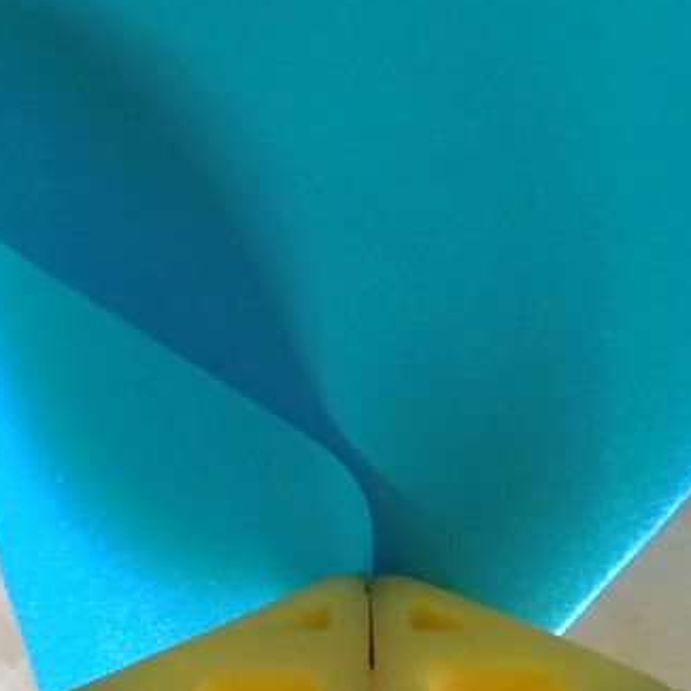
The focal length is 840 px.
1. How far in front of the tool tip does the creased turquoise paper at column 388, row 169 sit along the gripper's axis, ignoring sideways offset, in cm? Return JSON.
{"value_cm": 1.0}
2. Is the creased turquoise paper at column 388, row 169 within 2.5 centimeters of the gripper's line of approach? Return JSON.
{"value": false}
